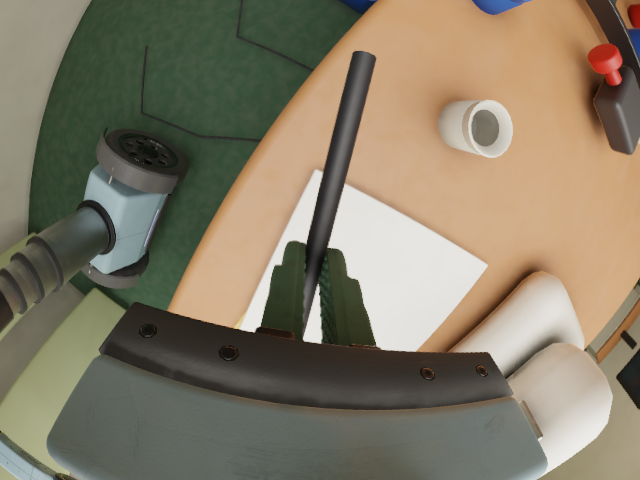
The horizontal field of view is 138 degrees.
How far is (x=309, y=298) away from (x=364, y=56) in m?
0.13

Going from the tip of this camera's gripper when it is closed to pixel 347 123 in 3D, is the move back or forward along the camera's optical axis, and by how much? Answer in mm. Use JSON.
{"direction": "back", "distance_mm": 38}

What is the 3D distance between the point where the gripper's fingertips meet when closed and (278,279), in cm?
4.7

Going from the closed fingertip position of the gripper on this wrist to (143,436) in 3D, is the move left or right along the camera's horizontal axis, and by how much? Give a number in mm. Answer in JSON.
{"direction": "left", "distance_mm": 26}

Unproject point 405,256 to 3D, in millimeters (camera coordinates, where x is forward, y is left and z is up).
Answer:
(294, -98, -19)

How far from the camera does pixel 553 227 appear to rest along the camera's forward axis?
29.3cm

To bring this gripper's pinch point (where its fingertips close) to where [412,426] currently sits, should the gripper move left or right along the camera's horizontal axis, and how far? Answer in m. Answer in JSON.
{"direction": "right", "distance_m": 0.024}

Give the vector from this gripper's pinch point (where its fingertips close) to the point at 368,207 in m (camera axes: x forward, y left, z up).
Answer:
(0.115, -0.054, 0.044)

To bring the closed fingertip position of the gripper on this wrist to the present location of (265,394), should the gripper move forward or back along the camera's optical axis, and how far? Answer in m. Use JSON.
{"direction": "back", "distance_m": 0.105}

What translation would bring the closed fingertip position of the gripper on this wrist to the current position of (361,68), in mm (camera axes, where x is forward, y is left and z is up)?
(-48, -24, 90)

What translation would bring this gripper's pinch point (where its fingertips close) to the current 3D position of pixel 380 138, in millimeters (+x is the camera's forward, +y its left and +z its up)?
(93, -64, 111)

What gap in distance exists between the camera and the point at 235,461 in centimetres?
3.2

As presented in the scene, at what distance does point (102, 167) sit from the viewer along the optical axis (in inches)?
23.40

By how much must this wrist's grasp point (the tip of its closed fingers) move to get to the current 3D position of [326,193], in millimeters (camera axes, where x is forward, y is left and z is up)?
(-25, -8, 34)

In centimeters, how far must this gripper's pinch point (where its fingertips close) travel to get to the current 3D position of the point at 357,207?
13.0

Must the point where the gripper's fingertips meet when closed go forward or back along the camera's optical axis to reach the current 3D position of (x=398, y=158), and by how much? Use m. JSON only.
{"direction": "forward", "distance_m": 0.101}

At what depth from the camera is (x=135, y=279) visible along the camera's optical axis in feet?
2.90

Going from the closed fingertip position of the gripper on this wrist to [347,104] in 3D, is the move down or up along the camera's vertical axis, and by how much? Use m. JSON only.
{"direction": "up", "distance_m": 0.073}
